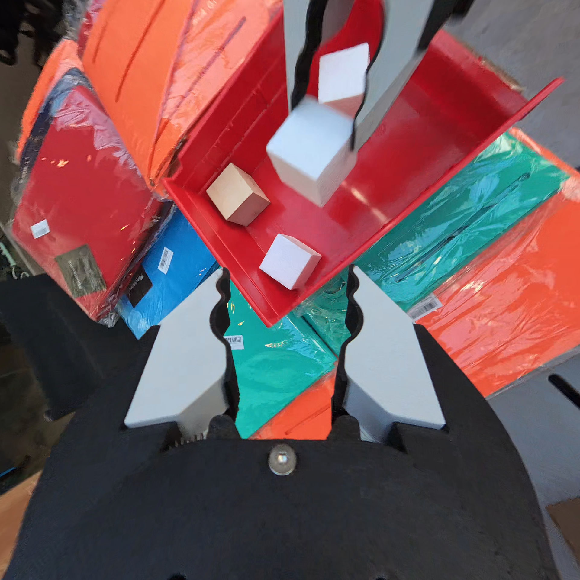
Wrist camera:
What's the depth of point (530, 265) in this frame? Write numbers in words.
twelve inches

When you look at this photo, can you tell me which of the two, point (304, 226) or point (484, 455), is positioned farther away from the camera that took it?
point (304, 226)

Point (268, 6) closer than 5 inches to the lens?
no

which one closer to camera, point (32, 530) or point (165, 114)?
point (32, 530)

